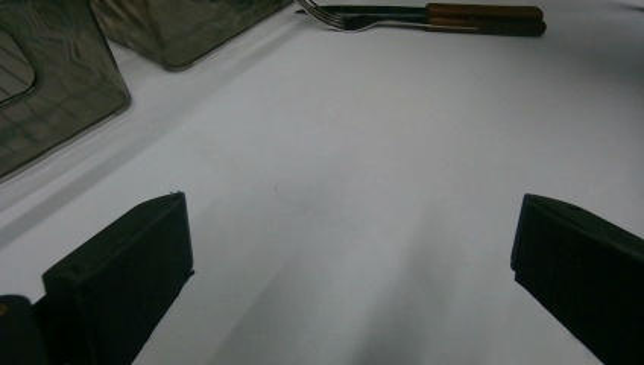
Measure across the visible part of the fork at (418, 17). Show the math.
True size ≈ 18.2 cm
Opposite edges: (311, 15), (541, 21)
Size in pixels = √((541 - 311)² + (21 - 15)²) = 230 px
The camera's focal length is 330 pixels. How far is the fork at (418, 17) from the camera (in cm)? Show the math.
Distance from the camera = focal length × true size / size in pixels = 330 × 18.2 / 230 = 26.1 cm
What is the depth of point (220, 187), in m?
0.153
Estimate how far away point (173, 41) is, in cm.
19.0
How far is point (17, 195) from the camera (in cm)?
14.2
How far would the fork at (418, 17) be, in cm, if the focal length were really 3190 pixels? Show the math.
Distance from the camera = focal length × true size / size in pixels = 3190 × 18.2 / 230 = 252.4 cm
